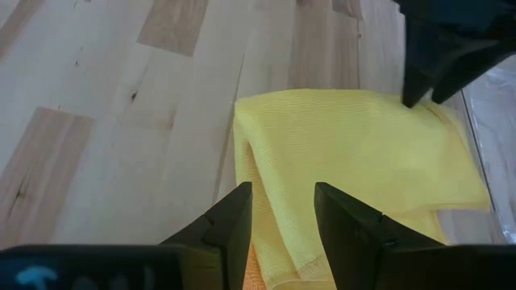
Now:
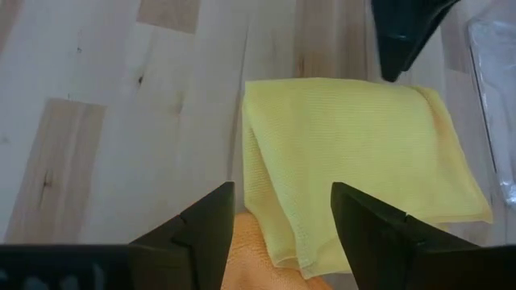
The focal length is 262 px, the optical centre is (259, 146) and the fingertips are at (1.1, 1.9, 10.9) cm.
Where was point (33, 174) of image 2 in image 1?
[7, 184]
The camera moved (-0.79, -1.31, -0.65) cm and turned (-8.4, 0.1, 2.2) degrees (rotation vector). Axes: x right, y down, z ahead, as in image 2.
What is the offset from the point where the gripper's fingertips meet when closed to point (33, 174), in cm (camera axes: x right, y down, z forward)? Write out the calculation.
In image 1: (7, 184)
Lens distortion: small
With the camera's turn undone = (7, 184) rotated by (8.4, -0.1, -2.2) degrees = (10, 155)
Parallax in x = 10 - 33 = -23 px
Pixels from centre = 10 - 259 = -249 px
Depth = (focal length × move right - pixels from centre × move ahead) / parallax = (262 × (-0.79) - (-249) × (-0.65)) / (-23) = (-206.98 - 161.85) / (-23) = -368.83 / (-23) = 16.0 cm
Right of the camera ≈ -14.0 cm
Down from the camera ≈ 1.7 cm
Offset = (right, down, depth) - fingertips = (-14.0, 1.7, 16.0) - (1.1, 1.9, 10.9) = (-15.1, -0.2, 5.1) cm
Would the fingertips close on that exact spot? no
